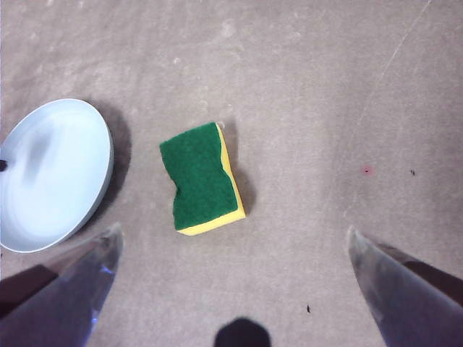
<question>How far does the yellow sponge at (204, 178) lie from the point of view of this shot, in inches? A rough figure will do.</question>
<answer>around 13 inches</answer>
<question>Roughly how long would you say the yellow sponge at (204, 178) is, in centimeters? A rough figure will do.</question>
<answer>around 10 centimeters</answer>
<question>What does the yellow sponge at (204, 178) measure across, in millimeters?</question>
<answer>around 59 millimeters</answer>
